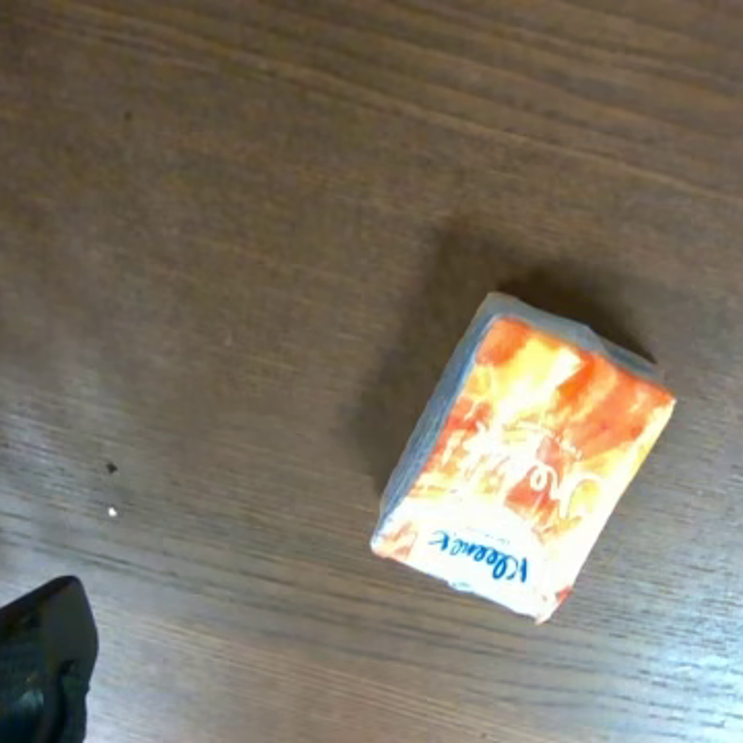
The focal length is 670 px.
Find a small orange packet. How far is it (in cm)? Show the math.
Position in the image: (543, 420)
Edges: (455, 586), (590, 331)
Apparent size = √((590 − 455)² + (586 − 331)²) = 289 px
Real size ≈ 7.8 cm
Distance from the camera = focal length × real size / apparent size = 670 × 7.8 / 289 = 18.1 cm
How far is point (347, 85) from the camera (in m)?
0.171
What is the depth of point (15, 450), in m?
0.216
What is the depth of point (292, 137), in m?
0.177
